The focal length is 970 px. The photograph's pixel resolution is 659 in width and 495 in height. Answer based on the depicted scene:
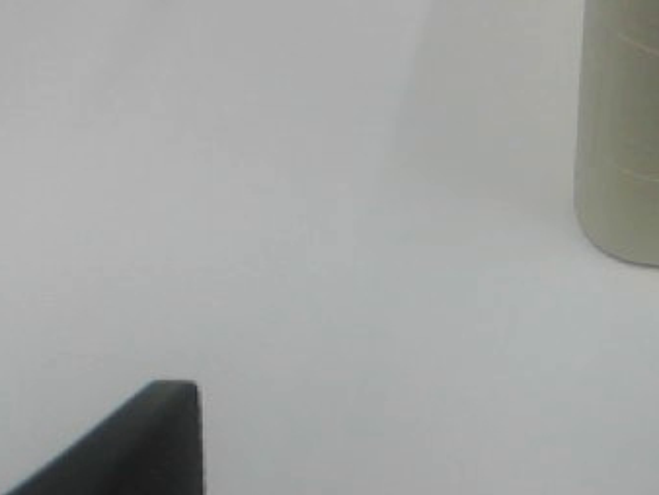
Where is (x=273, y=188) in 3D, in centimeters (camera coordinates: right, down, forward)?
(-2.6, -2.8, 46.5)

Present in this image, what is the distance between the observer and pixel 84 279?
0.443m

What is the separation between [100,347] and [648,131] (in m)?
0.239

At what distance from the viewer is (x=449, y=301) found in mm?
420

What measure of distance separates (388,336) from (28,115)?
223 mm

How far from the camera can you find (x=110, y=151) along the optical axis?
488 mm

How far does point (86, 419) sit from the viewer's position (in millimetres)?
404

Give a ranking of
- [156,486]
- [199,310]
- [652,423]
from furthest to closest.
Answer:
[199,310]
[652,423]
[156,486]

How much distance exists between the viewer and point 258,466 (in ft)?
1.259

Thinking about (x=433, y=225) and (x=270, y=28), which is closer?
(x=433, y=225)

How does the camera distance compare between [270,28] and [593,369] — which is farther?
[270,28]

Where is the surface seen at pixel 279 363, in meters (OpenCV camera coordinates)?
(-0.020, 0.048, 0.410)

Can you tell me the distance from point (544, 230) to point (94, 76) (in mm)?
247

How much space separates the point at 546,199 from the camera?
1.469 feet

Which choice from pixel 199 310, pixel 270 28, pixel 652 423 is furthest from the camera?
pixel 270 28

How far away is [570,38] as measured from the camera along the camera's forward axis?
0.512 m

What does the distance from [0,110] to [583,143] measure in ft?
0.961

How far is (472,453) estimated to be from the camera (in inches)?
14.86

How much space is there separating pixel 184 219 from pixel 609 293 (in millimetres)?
195

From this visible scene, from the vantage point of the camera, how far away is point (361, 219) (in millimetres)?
450

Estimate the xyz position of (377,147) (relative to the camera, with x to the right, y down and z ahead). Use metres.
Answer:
(0.023, -0.049, 0.476)

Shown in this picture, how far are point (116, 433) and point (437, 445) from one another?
290 mm

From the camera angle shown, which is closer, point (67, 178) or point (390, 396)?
point (390, 396)
